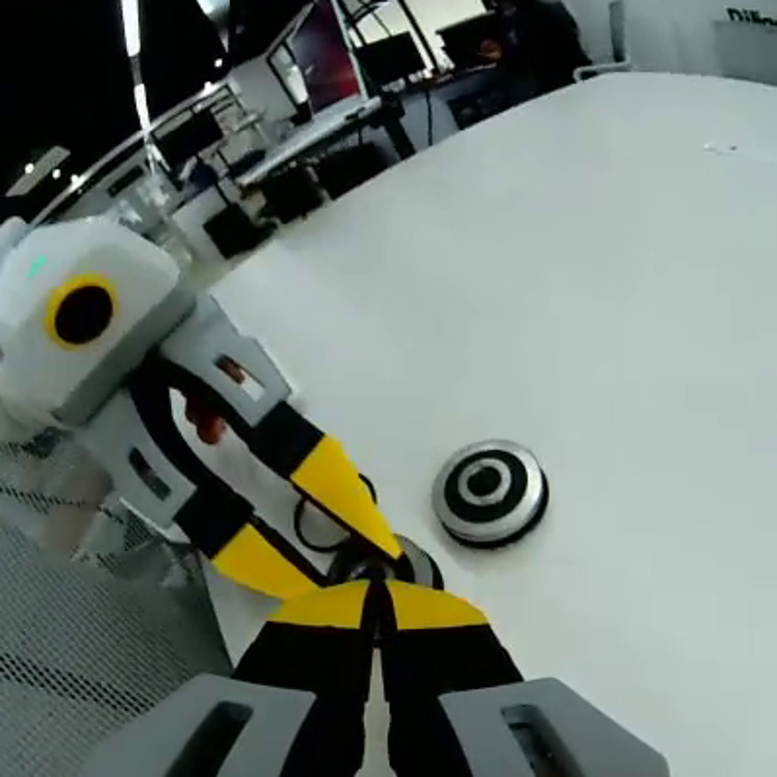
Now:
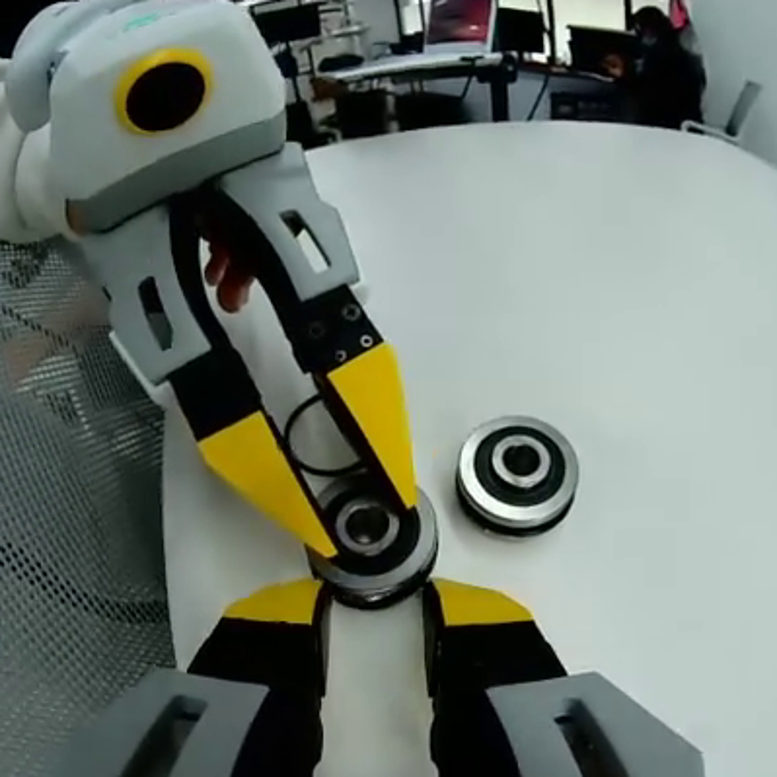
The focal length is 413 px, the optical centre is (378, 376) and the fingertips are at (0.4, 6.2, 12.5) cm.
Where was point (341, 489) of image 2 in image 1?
[341, 560]
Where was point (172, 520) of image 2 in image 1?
[229, 628]
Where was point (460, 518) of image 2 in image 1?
[453, 547]
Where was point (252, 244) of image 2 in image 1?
[201, 391]
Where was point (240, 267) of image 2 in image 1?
[206, 410]
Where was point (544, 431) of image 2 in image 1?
[499, 447]
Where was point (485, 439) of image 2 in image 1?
[450, 475]
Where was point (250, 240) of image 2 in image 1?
[199, 389]
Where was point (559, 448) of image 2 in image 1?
[518, 457]
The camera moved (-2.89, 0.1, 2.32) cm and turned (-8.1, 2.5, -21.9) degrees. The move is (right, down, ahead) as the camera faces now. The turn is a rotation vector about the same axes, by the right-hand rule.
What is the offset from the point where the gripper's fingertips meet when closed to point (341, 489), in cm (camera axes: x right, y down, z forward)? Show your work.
In image 1: (341, 560)
Lens distortion: too large to triangulate
Depth ≈ 13.1 cm
Right of the camera = (x - centre x) * depth / focal length = (341 - 378) * 13.1 / 413 = -1.2 cm
Down from the camera = (y - centre y) * depth / focal length = (489 - 376) * 13.1 / 413 = 3.6 cm
From the fingertips = (right, down, depth) - fingertips = (-1.2, 3.6, 13.1) - (0.4, 6.2, 12.5) = (-1.6, -2.6, 0.6) cm
Between the fingers? no
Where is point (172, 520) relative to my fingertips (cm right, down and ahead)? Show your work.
In image 1: (229, 628)
Lens distortion: too large to triangulate
Depth ≈ 14.6 cm
Right of the camera ≈ -8.4 cm
Down from the camera ≈ 5.9 cm
From the fingertips = (right, down, depth) - fingertips = (-8.4, 5.9, 14.6) - (0.4, 6.2, 12.5) = (-8.8, -0.3, 2.1) cm
Between the fingers? no
